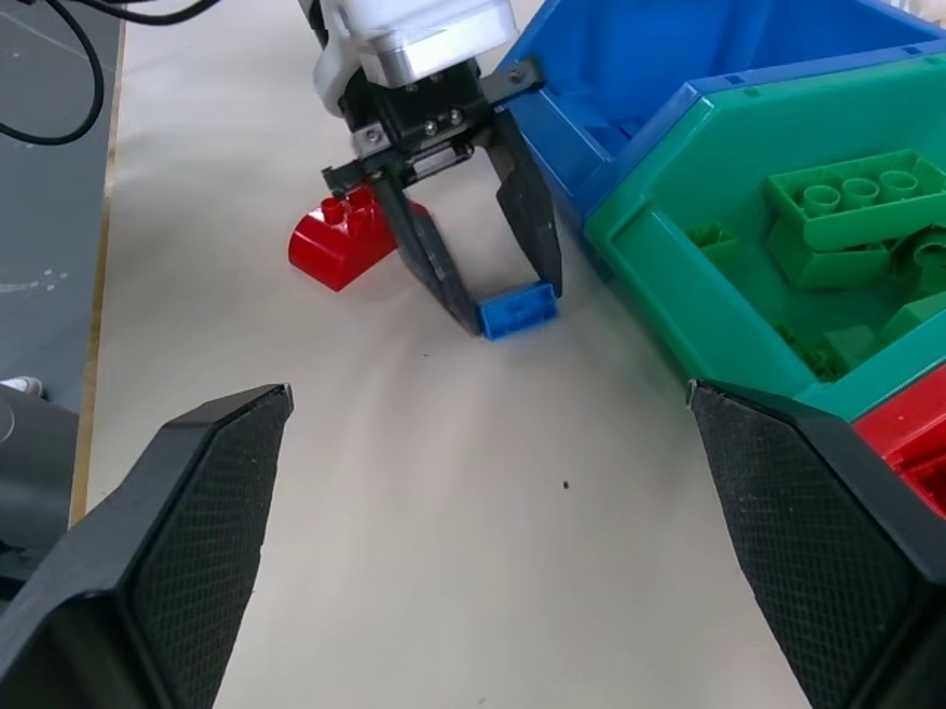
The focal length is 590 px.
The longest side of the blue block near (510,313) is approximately 3.1cm.
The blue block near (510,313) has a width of 1.6cm.
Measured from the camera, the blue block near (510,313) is 22.8cm away.
